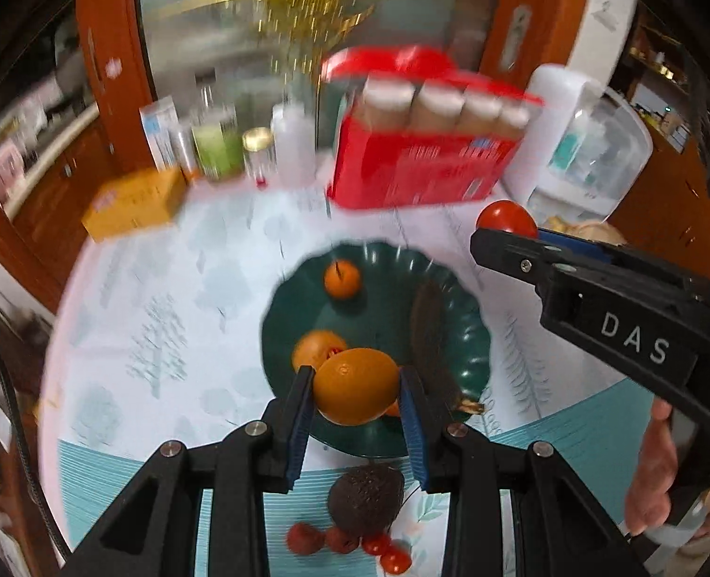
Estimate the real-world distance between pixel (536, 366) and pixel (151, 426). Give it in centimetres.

45.1

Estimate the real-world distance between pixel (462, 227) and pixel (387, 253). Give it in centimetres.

15.5

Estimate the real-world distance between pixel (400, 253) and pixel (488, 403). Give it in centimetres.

20.1

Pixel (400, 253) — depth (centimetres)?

34.3

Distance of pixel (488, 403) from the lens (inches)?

10.8

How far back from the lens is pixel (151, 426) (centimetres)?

22.2

